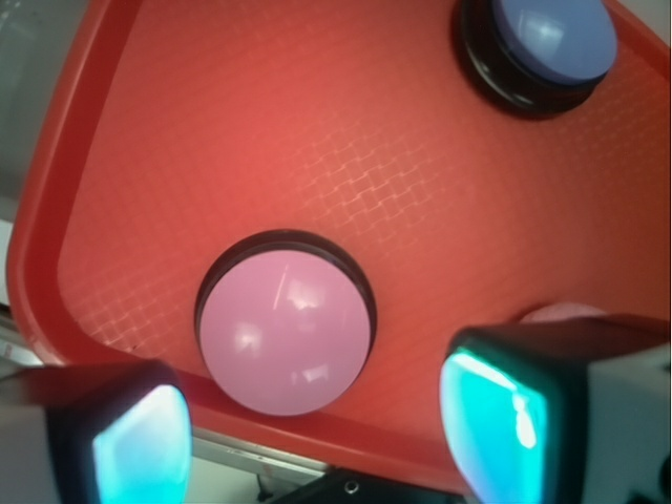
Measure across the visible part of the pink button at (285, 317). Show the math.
Physical span ≈ 6.9 cm
Edges: (272, 250), (305, 412)
Span in the image = √((305 − 272)² + (412 − 250)²) = 165 px
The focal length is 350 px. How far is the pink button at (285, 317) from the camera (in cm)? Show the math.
Depth = focal length × physical span ÷ span in the image = 350 × 6.9 ÷ 165 = 14.6 cm
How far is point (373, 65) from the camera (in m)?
0.173
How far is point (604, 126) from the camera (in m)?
0.185
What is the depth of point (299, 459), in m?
0.171
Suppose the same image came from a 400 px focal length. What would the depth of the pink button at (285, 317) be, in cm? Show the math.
Depth = focal length × physical span ÷ span in the image = 400 × 6.9 ÷ 165 = 16.7 cm
